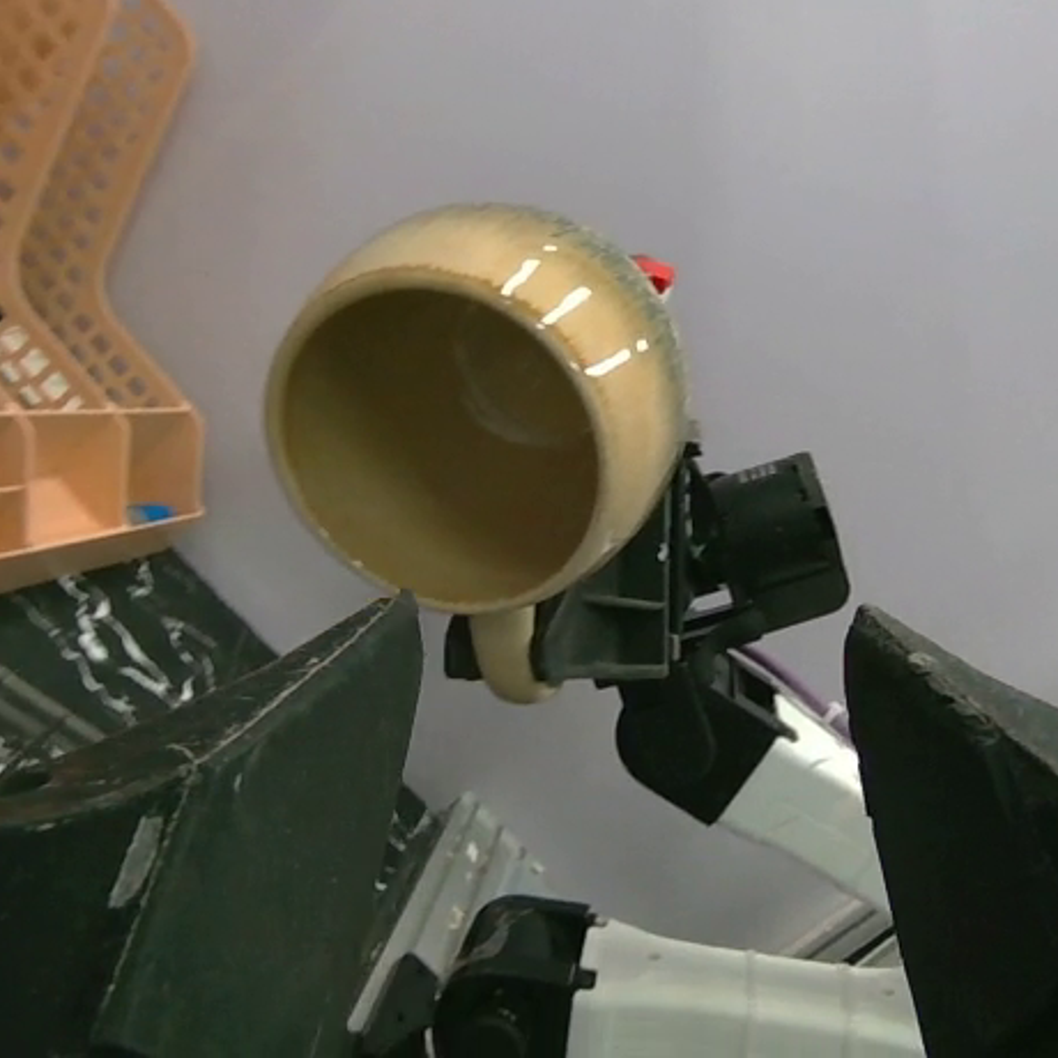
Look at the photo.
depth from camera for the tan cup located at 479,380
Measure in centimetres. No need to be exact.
26 centimetres
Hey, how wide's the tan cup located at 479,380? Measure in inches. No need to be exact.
4 inches
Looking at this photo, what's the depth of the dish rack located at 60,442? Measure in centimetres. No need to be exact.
54 centimetres
